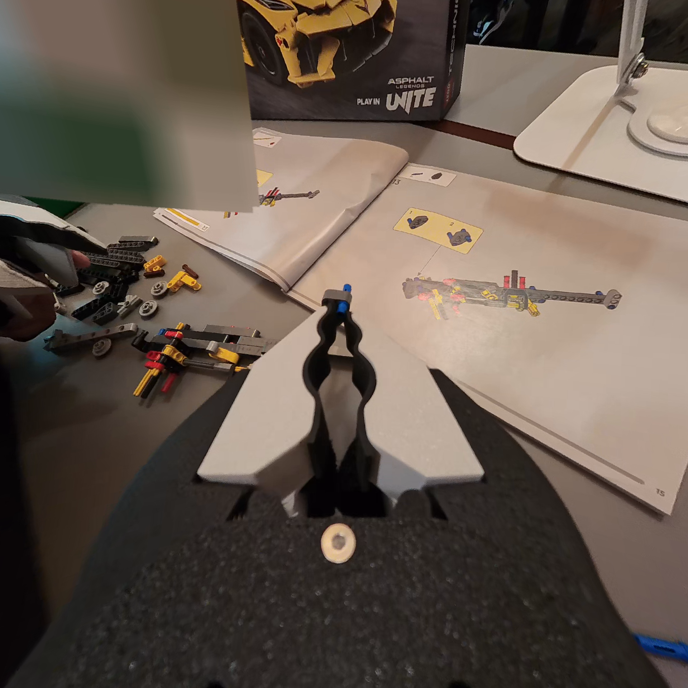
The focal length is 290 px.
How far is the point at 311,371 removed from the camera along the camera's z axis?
0.097 meters

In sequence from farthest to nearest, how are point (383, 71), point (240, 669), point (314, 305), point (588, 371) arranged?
point (383, 71) → point (314, 305) → point (588, 371) → point (240, 669)

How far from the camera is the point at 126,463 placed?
214 mm

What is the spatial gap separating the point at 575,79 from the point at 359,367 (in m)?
0.427

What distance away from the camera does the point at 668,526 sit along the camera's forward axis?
136mm

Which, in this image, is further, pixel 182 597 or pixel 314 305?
pixel 314 305

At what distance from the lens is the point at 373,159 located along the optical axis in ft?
0.964

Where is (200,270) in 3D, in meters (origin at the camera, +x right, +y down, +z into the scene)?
(-0.149, -0.076, 0.299)

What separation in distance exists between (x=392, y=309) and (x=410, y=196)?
12.7 cm

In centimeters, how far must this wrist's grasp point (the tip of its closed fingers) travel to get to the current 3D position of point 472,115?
32.2

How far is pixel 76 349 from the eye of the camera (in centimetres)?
28.4

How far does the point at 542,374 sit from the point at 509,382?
0.020m

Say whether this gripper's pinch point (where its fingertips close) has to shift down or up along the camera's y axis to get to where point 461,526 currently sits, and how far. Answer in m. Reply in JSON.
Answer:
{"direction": "down", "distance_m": 0.050}

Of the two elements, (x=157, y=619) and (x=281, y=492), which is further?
(x=281, y=492)

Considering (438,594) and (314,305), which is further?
(314,305)

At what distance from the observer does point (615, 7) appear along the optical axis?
142.6cm

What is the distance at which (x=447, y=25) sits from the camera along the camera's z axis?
25.8cm

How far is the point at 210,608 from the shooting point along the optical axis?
42mm

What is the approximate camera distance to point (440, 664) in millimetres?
38

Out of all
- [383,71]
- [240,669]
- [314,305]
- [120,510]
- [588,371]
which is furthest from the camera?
[383,71]

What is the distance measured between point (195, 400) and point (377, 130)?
0.359 meters

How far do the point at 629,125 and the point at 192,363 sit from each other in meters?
0.421

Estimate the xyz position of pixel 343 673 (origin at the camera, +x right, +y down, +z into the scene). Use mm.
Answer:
(0, 42, 37)

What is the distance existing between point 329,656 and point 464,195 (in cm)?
30.2

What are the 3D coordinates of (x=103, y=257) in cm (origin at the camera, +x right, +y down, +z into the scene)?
(-28.0, -10.1, 33.6)

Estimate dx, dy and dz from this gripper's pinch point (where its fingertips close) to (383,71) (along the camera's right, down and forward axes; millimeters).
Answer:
(43, -275, 154)

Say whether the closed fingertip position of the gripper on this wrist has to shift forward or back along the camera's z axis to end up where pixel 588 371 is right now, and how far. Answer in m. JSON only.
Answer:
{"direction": "forward", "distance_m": 0.019}
